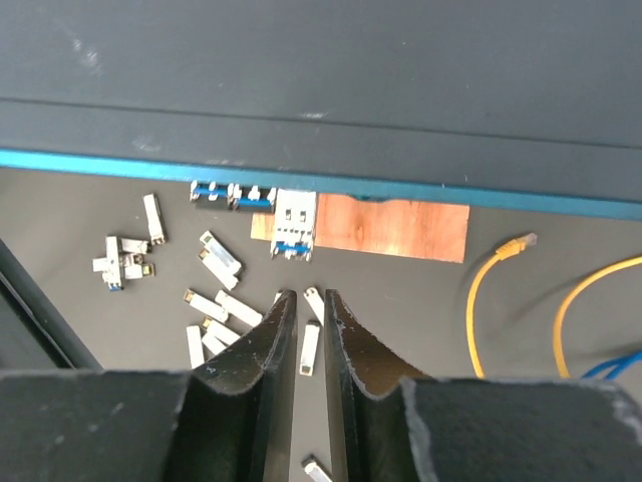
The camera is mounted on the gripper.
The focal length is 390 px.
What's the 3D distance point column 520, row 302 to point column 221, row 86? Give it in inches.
15.2
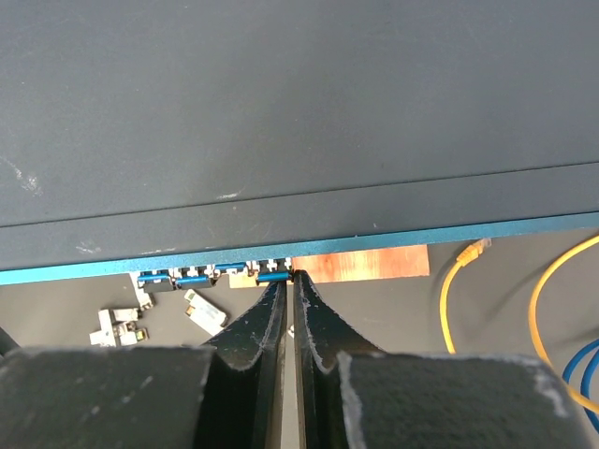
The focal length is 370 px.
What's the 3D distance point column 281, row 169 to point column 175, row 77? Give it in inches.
2.0
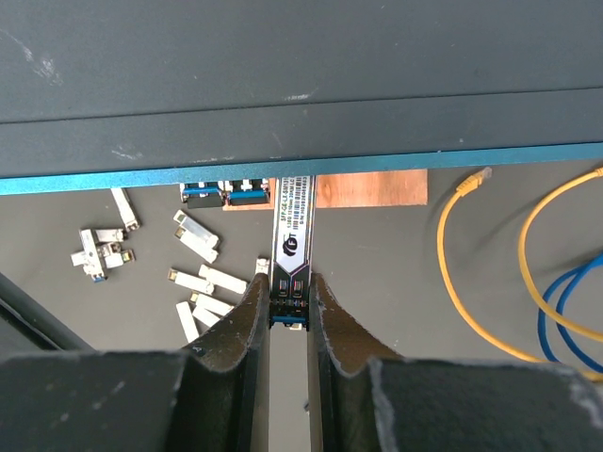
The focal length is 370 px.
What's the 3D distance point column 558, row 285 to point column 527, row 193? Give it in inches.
4.1
